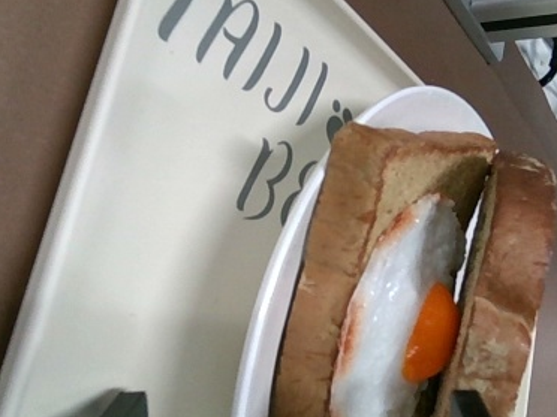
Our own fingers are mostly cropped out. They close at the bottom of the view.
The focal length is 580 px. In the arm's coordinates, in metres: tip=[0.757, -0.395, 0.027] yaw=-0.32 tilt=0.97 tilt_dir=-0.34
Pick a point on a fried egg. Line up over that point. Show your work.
Fried egg: pixel (397, 340)
Where the gripper would land: (270, 398)
Offset right in the image ~ 0.028 m
Offset up in the image ~ 0.015 m
Image right, in the arm's axes = (cos(yaw), sin(yaw)) = (cos(-0.32), sin(-0.32)) = (0.949, -0.315)
Image up, in the arm's axes = (-sin(yaw), cos(yaw)) = (0.315, 0.949)
Move = offset right * image right + offset up * image up = 0.028 * (0.949, -0.315) + 0.015 * (0.315, 0.949) = (0.031, 0.005) m
Target = tip + move = (0.757, -0.395) + (0.031, 0.005) = (0.788, -0.390) m
Distance to move = sqrt(0.031**2 + 0.005**2) = 0.031 m
Lined up before the move (within 0.02 m)? 0.031 >= 0.02, so no
